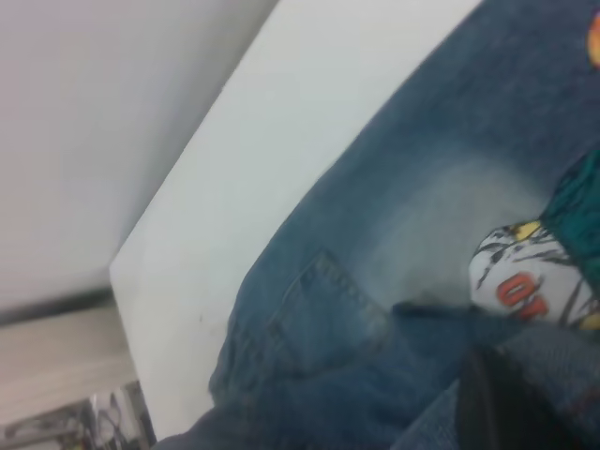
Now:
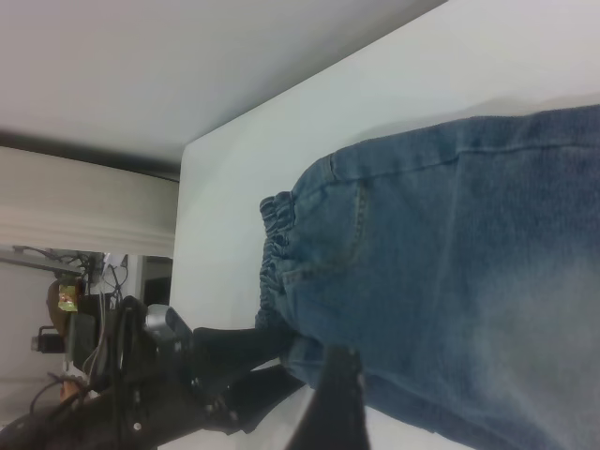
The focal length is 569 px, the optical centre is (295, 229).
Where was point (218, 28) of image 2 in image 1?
[73, 154]
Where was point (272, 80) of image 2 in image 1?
[150, 178]
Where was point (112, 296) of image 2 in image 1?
[115, 441]
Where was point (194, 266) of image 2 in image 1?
[157, 377]
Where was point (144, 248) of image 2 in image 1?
[114, 380]
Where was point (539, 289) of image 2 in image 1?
[395, 267]
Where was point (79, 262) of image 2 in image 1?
[73, 420]
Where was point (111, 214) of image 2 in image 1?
[67, 361]
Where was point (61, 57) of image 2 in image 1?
out of view
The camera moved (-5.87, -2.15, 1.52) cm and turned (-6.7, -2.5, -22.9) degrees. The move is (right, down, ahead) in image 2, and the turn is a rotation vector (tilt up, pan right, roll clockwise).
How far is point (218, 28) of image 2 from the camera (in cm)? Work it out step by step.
In image 1: (73, 154)
Lens distortion: small
Corrected for the turn = (73, 154) rotated by (6.7, 2.5, 22.9) degrees = (155, 10)
Shift in x = 155 - 218 = -63 px
Pixels from centre = 155 - 295 = -140 px
Depth = (focal length × move right - pixels from centre × move ahead) / shift = (569 × (-5.87) - (-140) × 1.52) / (-63) = (-3340.03 - (-212.8)) / (-63) = -3127.23 / (-63) = 49.6 cm
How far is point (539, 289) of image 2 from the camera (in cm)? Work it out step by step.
In image 1: (395, 267)
Lens distortion: small
Corrected for the turn = (395, 267) rotated by (6.7, 2.5, 22.9) degrees = (410, 243)
Shift in x = 410 - 539 = -129 px
Pixels from centre = 410 - 295 = 115 px
Depth = (focal length × move right - pixels from centre × move ahead) / shift = (569 × (-5.87) - 115 × 1.52) / (-129) = (-3340.03 - 174.8) / (-129) = -3514.83 / (-129) = 27.2 cm
